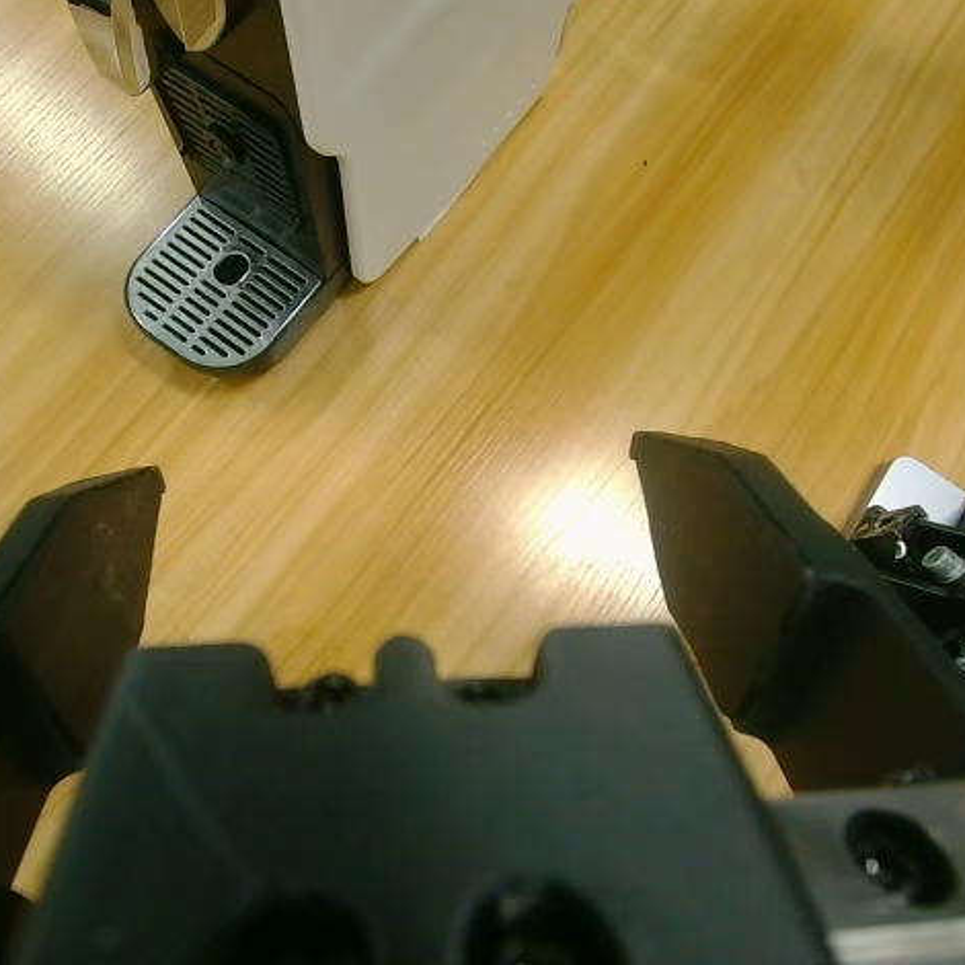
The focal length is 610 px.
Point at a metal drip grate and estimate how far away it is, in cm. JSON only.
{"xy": [216, 292], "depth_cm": 30.6}
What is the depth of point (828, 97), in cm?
36.4
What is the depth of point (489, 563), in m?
0.30
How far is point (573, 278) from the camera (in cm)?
33.6
